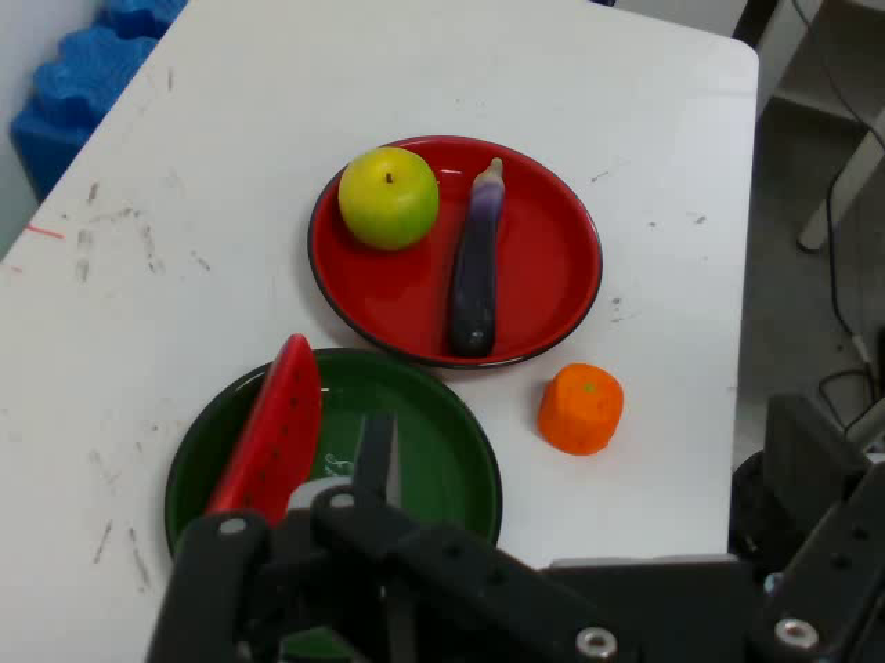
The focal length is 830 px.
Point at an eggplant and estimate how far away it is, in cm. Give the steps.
Location: (474, 272)
Edges: (455, 255), (495, 258)
Size in pixels = √((495 − 455)² + (258 − 255)²) = 40 px
True size ≈ 3.2 cm
Depth = focal length × true size / size in pixels = 830 × 3.2 / 40 = 66.4 cm
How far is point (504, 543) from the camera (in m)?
0.577
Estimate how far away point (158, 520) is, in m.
0.564
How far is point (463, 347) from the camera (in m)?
0.629
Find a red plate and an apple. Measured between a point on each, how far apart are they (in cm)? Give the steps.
Red plate: pixel (392, 296), depth ≈ 68.6 cm
Apple: pixel (389, 192), depth ≈ 66.2 cm
Gap across the image ≈ 8.1 cm
Depth gap = 68.6 − 66.2 = 2.4 cm
Distance = √(gap across the image² + depth gap²) = √(8.1² + 2.4²) = 8.4 cm
